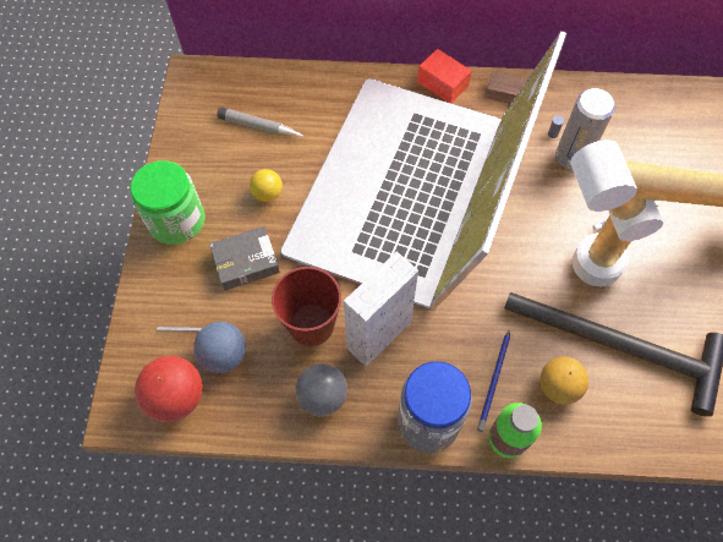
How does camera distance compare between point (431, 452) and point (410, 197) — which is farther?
point (410, 197)

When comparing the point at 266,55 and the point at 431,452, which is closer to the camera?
the point at 431,452

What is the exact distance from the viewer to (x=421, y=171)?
106.7 centimetres

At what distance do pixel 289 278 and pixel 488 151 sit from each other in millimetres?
385

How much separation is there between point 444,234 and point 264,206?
0.270m

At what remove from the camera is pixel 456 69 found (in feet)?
3.662

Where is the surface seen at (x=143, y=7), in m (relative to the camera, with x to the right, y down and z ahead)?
(-0.659, -0.796, 2.150)

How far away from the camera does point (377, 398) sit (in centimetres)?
93.3

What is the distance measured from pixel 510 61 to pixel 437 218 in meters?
0.408

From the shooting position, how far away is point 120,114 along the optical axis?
1981mm

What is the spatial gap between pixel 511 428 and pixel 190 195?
0.519 metres

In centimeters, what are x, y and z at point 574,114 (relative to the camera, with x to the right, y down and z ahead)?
(29.8, -21.9, 98.8)

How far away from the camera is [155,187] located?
95.5cm

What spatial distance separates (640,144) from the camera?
1100 millimetres

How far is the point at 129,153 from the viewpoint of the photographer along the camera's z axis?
1.925 metres

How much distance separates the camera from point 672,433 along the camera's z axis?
91.0 cm

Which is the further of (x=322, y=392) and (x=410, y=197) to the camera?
(x=410, y=197)
